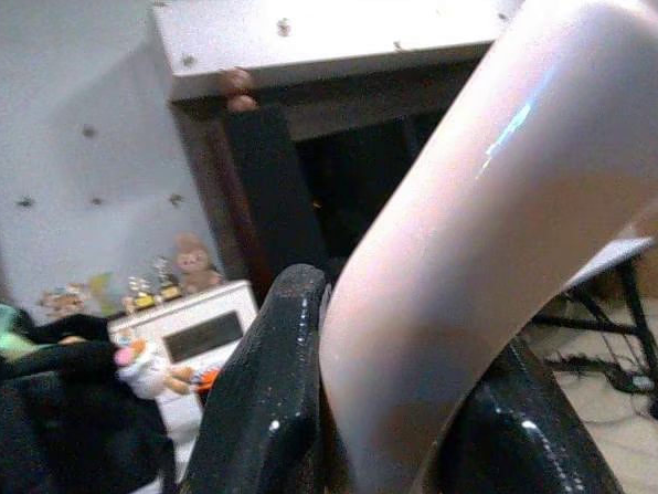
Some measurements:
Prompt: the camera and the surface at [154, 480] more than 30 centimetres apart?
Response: Yes

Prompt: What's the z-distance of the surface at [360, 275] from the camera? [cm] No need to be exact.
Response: 6 centimetres

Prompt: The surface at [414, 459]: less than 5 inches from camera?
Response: Yes

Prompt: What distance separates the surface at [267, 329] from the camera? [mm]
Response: 63 millimetres

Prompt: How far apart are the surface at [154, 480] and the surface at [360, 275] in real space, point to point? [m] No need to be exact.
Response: 0.74 metres

